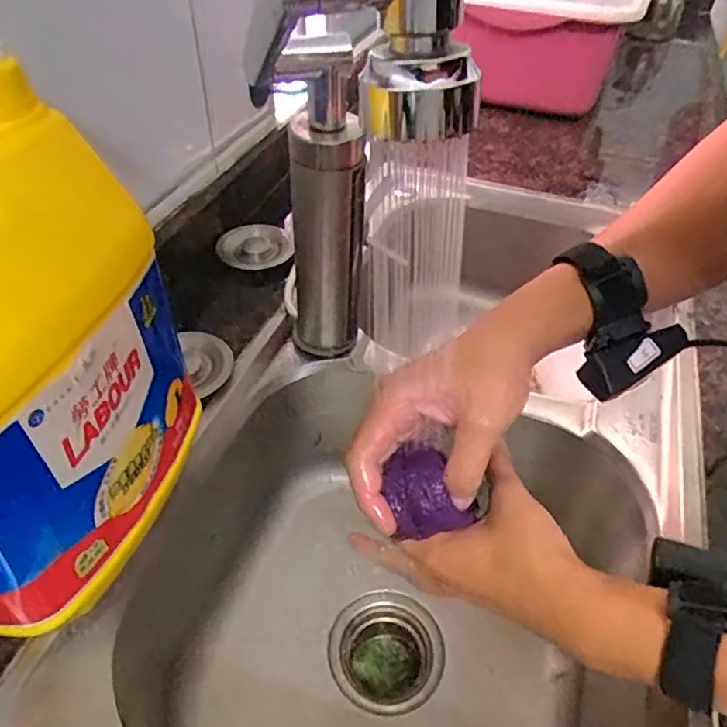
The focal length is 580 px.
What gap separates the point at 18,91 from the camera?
0.265 meters

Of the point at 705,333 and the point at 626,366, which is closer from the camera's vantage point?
the point at 626,366

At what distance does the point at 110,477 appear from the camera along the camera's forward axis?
1.061ft

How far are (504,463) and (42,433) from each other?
0.886 feet

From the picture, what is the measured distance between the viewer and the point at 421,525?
366 millimetres

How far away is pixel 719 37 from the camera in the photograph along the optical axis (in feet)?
4.833

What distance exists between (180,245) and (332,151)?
258 millimetres

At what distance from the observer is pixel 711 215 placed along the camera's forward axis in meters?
0.379

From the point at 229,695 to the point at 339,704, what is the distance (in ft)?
0.323

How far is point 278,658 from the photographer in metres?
0.542

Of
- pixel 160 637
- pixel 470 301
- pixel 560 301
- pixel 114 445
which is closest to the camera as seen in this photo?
pixel 114 445

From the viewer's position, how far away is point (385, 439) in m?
0.361

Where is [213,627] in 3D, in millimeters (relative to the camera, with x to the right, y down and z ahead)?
(-141, 247, 544)

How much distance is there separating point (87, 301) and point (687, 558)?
1.220ft

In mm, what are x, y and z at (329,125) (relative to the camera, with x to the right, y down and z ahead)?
(-24, -172, 419)

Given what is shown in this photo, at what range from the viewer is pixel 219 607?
557mm

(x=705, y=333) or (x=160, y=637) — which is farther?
(x=705, y=333)

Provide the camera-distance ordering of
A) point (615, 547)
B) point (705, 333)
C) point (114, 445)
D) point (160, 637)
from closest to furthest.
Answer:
point (114, 445)
point (615, 547)
point (160, 637)
point (705, 333)

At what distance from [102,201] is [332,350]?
0.951 feet

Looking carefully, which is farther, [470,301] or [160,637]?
[470,301]

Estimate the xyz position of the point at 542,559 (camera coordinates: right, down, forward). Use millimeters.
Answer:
(108, 119, 352)

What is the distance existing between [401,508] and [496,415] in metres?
0.081

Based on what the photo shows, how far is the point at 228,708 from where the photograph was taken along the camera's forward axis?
50.3cm
